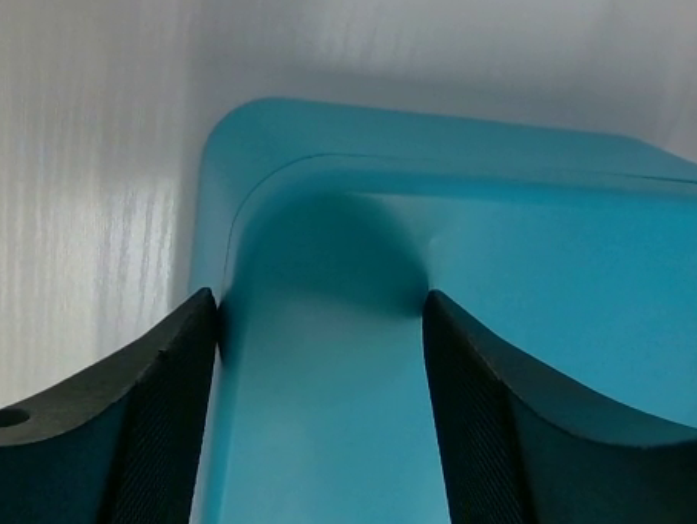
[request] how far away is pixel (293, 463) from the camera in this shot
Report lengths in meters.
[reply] 0.161 m.
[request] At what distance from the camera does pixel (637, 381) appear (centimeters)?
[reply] 19.4 cm, roughly.
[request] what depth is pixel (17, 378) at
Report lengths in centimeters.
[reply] About 19.2 cm from the camera.
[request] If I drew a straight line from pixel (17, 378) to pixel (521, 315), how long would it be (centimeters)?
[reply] It's about 15.7 cm.
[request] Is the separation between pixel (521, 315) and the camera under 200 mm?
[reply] yes
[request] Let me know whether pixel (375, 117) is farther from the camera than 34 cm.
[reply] no
